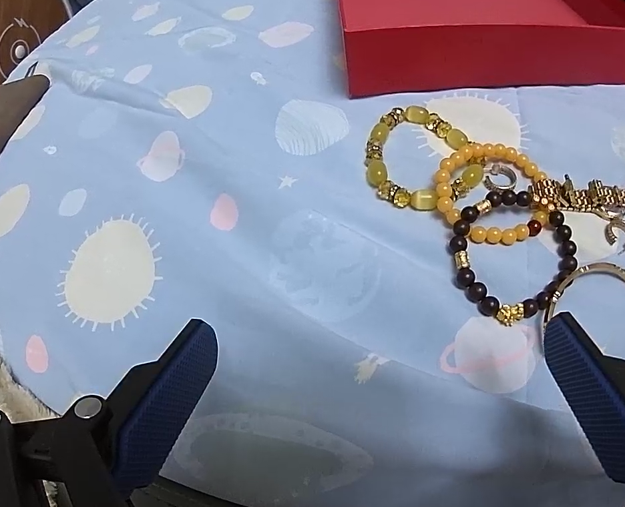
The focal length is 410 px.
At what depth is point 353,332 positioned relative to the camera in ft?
0.546

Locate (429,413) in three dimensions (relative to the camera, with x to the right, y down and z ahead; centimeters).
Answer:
(4.1, 6.1, 14.2)

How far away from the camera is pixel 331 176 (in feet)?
0.704

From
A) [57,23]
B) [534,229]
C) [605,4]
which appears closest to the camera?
[534,229]

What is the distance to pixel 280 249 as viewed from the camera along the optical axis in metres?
0.194

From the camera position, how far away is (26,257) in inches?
8.55

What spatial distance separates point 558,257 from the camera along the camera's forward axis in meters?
0.167

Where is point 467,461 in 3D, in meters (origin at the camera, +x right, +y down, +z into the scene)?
(0.052, 0.078, 0.128)

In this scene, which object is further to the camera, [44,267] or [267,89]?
[267,89]

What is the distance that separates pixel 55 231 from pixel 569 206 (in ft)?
0.981

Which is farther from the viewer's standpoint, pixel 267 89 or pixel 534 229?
pixel 267 89

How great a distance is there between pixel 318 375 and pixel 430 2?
33.7 centimetres

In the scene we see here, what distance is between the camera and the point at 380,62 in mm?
230

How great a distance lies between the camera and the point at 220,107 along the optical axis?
263 millimetres

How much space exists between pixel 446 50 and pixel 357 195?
0.358 ft

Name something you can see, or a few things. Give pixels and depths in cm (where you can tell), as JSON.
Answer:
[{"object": "yellow-green bead bracelet", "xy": [376, 162]}, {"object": "dark bead bracelet", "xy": [467, 283]}, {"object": "gold watch band", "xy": [577, 196]}, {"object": "empty red box", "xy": [501, 59], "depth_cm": 21.6}, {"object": "orange bead bracelet", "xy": [501, 236]}]

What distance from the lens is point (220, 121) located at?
25.4 centimetres

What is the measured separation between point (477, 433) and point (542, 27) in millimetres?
226
